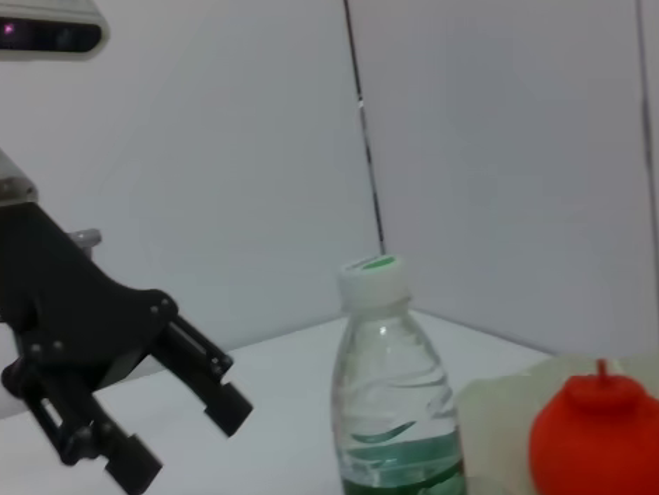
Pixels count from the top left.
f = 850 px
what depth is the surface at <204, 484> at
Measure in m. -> 0.598 m
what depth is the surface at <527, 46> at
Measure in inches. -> 26.4 in
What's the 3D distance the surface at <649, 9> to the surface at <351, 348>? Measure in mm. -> 328 mm
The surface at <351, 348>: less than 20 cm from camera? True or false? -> false
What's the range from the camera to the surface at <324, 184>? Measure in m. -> 0.936 m
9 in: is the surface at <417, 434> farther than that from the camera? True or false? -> true
